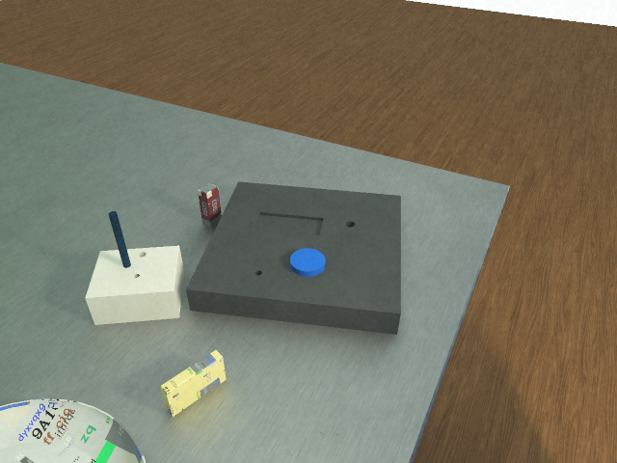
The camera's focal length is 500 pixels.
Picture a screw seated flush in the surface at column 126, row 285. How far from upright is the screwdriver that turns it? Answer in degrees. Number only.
0
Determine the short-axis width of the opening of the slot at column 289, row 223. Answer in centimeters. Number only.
3.5
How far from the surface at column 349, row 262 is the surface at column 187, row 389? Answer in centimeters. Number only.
21.4
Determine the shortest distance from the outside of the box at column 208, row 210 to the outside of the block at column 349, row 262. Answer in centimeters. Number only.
1.1
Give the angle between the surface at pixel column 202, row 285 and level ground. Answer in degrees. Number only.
0
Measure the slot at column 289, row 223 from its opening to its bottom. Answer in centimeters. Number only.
0.4
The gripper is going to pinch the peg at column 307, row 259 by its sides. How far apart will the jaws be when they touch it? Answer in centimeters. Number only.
3.8
